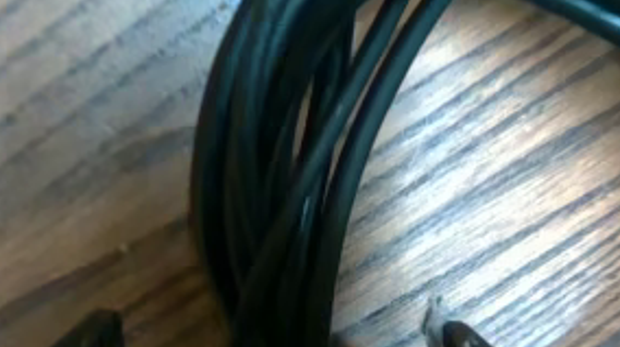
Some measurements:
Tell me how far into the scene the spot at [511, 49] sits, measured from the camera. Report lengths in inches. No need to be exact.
5in.
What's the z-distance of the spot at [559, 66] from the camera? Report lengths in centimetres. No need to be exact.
13cm.
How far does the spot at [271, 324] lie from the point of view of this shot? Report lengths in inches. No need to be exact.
4in.
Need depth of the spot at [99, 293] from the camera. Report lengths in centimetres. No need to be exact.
12cm.
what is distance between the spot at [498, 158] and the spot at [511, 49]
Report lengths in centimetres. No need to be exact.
2cm.
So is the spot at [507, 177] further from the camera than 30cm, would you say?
No.
